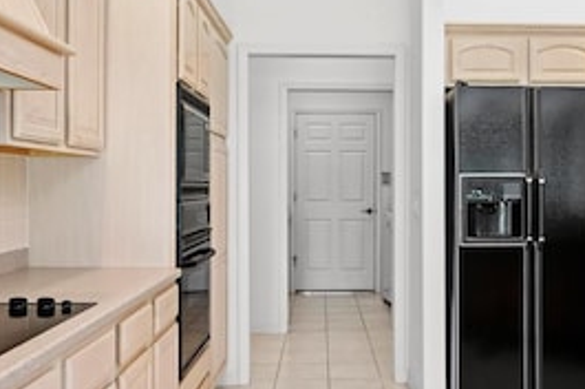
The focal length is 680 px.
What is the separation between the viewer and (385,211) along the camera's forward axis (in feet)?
24.1

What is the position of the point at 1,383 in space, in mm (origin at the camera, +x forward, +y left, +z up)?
(1327, 549, -359)

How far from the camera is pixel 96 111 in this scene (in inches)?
111

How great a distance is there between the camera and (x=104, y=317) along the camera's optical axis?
193cm

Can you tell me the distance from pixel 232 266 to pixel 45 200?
5.50 ft

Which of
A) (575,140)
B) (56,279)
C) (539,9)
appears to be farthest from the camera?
(539,9)

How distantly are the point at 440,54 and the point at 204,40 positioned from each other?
126 centimetres

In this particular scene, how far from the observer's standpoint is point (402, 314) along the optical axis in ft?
14.2

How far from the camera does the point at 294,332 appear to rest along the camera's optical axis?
5.76 meters

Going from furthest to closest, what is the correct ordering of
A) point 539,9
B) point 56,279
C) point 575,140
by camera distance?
point 539,9, point 575,140, point 56,279

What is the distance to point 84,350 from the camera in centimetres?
181

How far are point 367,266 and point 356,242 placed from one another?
0.30 metres

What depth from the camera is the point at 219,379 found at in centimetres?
424

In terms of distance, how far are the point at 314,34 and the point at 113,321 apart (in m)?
2.77

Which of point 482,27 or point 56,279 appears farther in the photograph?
point 482,27

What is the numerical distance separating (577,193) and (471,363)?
103 centimetres

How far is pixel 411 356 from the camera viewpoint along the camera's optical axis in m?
4.14

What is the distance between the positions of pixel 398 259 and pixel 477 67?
129cm

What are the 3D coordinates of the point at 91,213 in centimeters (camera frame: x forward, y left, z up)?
(294, 84, -8)

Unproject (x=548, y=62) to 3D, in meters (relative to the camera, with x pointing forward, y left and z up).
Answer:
(3.94, -1.52, 0.78)

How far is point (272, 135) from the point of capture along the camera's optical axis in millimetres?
5793
